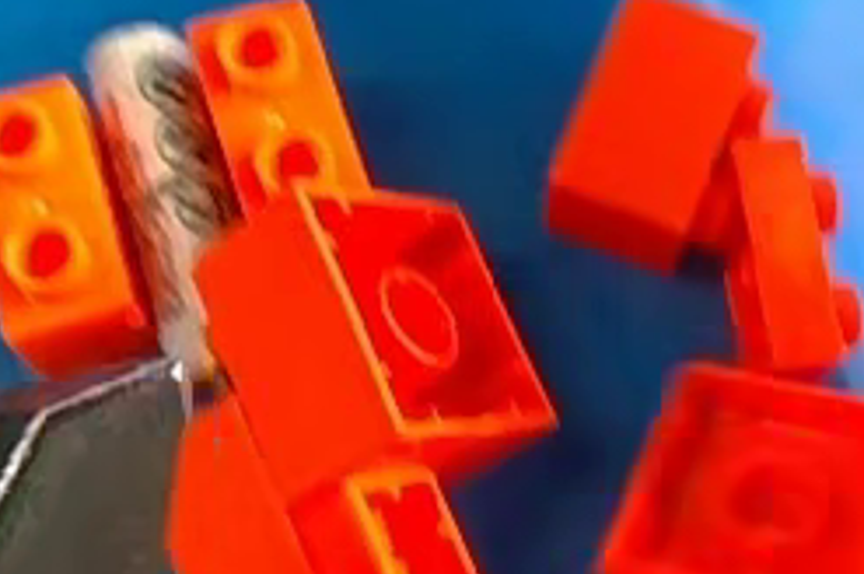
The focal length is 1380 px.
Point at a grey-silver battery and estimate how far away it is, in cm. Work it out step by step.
Position in the image: (141, 68)
Endpoints: (127, 215), (227, 185)
Size in the image = √((227 - 127)² + (215 - 185)²) = 104 px
Real size ≈ 1.2 cm
Depth = focal length × real size / size in the image = 1380 × 1.2 / 104 = 15.9 cm
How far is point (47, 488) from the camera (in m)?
0.07
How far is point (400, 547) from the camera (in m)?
0.14
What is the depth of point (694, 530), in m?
0.15
